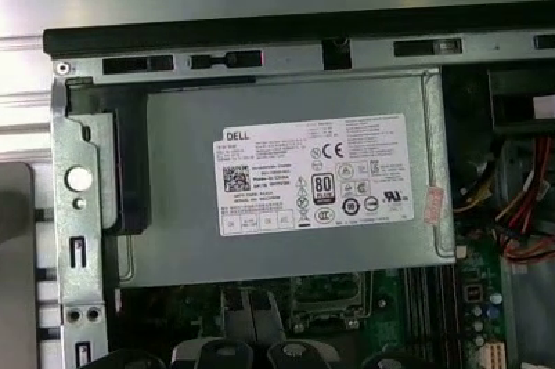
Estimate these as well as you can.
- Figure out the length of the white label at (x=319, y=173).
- 7.7 centimetres
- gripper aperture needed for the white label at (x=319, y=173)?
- 4.1 centimetres
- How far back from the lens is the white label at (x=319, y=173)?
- 21.7 centimetres
